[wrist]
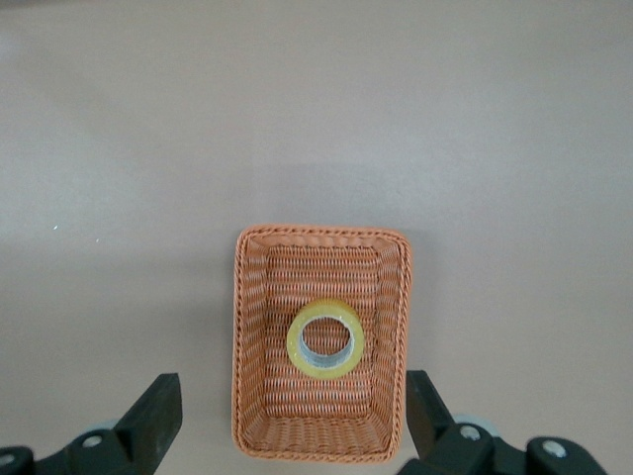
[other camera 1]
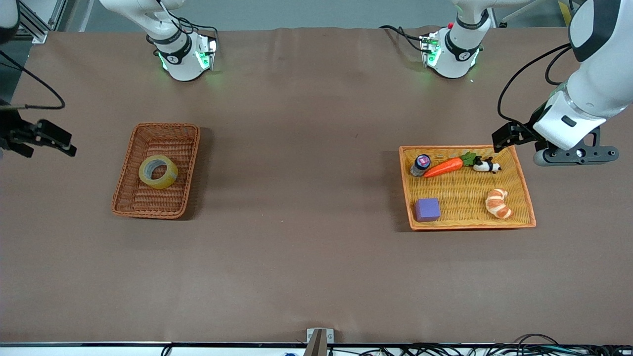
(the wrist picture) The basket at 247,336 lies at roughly 555 mm from the camera.
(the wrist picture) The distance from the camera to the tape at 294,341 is 553 mm.
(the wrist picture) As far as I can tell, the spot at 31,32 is 581 mm from the camera.
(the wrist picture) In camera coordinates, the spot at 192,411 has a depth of 614 mm.
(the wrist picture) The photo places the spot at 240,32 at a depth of 570 mm.
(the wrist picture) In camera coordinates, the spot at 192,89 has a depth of 579 mm.
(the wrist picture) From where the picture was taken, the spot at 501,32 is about 558 mm away.
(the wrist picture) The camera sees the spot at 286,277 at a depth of 591 mm.
